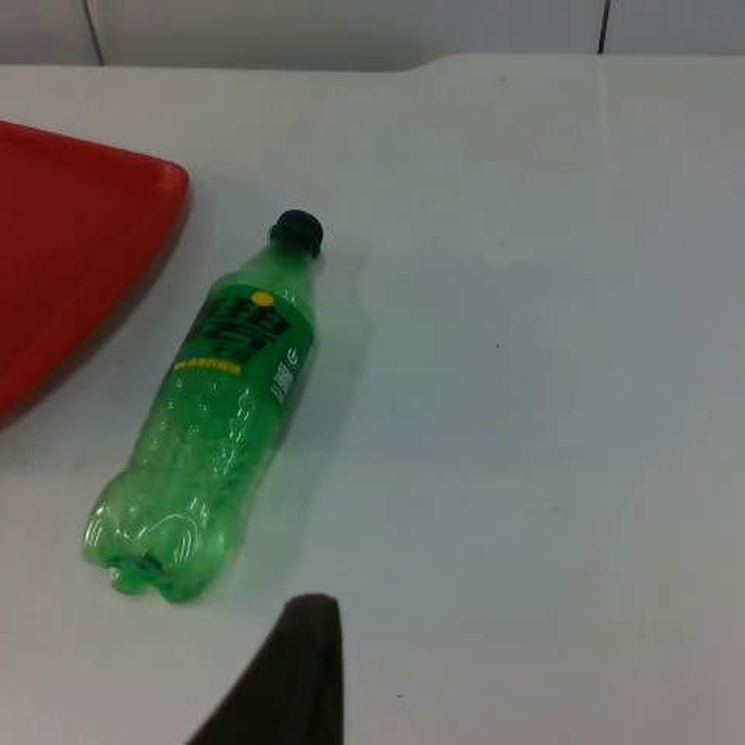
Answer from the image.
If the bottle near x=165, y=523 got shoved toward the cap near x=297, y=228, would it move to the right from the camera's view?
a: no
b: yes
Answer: b
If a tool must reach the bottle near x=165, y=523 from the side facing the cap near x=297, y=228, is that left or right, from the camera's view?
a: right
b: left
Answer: a
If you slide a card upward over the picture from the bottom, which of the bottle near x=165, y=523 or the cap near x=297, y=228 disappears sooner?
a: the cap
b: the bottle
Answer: b
